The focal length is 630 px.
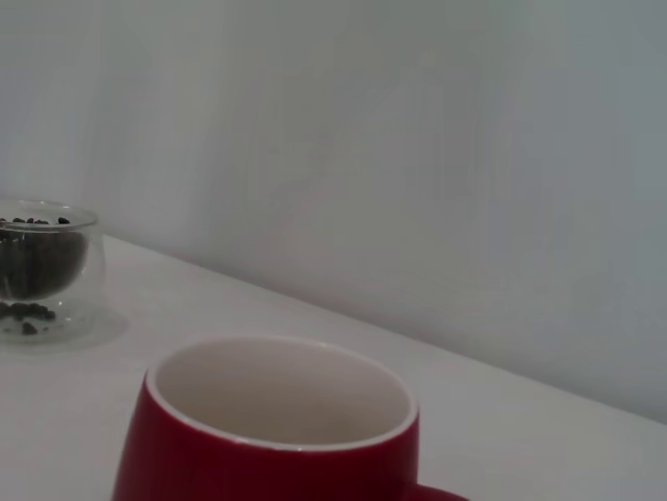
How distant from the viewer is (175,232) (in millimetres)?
648

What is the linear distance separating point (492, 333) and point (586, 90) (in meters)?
0.196

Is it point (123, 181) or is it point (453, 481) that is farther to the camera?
point (123, 181)

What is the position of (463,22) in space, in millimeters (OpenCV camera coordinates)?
(92, -172, 478)

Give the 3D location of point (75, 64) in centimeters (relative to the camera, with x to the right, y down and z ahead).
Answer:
(-28.0, -19.8, 67.3)

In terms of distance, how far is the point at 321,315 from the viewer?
1.751 feet

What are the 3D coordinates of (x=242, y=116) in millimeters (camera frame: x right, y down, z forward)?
(-91, -125, 586)

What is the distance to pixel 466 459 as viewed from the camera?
330mm

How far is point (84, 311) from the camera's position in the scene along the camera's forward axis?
45.0cm

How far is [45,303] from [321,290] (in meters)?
0.247

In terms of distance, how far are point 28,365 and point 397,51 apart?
34.7 centimetres

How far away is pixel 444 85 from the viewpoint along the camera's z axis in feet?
1.621

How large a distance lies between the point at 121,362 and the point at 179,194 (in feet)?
0.945

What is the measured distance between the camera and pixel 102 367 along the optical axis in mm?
369

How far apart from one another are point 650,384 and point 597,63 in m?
0.232

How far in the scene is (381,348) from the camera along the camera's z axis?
1.565 ft

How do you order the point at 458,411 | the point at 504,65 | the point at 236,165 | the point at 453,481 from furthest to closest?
1. the point at 236,165
2. the point at 504,65
3. the point at 458,411
4. the point at 453,481

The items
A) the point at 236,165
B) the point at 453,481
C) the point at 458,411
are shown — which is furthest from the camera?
the point at 236,165

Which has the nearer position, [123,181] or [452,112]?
[452,112]

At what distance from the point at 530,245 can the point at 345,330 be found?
15.9 centimetres

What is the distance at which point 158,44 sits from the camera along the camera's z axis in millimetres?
615

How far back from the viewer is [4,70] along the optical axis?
72.6 cm
